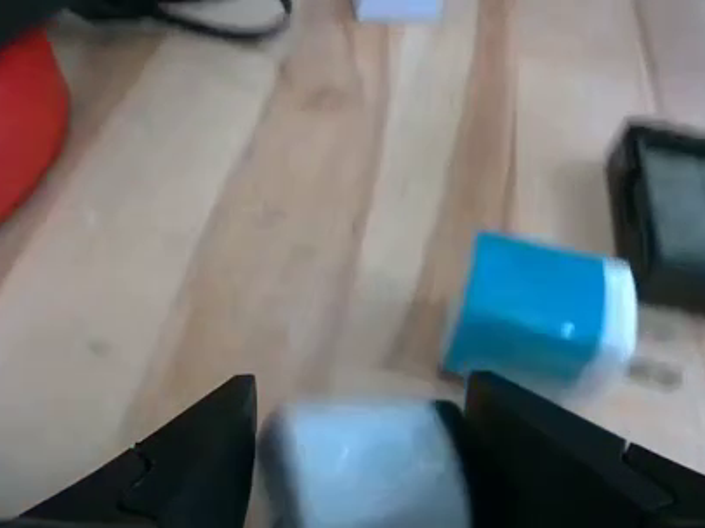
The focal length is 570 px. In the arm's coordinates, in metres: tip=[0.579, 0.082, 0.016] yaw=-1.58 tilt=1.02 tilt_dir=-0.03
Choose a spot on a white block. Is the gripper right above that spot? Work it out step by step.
White block: pixel (368, 495)
Going straight down, the gripper lands at: (378, 405)
Gap right in the image: about -0.004 m
Gap up in the image: about -0.021 m
Image right, in the arm's axes = (cos(yaw), sin(yaw)) = (cos(-1.58), sin(-1.58)) = (-0.009, -1.000)
Image up, in the arm's axes = (-sin(yaw), cos(yaw)) = (1.000, -0.009)
Move = gap right * image right + gap up * image up = -0.004 * (-0.009, -1.000) + (-0.021) * (1.000, -0.009) = (-0.021, 0.004) m
Goal = tip + move = (0.579, 0.082) + (-0.021, 0.004) = (0.558, 0.086) m
Distance to move = sqrt((-0.021)^2 + 0.004^2) = 0.021 m
Lined up (within 0.02 m)? 0.021 >= 0.02, so no
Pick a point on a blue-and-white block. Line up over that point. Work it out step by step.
Blue-and-white block: pixel (542, 316)
Going straight down, the gripper lands at: (378, 405)
Gap right in the image: about 0.034 m
Gap up in the image: about 0.017 m
Image right, in the arm's axes = (cos(yaw), sin(yaw)) = (cos(-1.58), sin(-1.58)) = (-0.009, -1.000)
Image up, in the arm's axes = (-sin(yaw), cos(yaw)) = (1.000, -0.009)
Move = gap right * image right + gap up * image up = 0.034 * (-0.009, -1.000) + 0.017 * (1.000, -0.009) = (0.017, -0.034) m
Goal = tip + move = (0.579, 0.082) + (0.017, -0.034) = (0.596, 0.048) m
Distance to move = sqrt(0.017^2 + (-0.034)^2) = 0.038 m
Already lined up (within 0.02 m)? 0.038 >= 0.02, so no
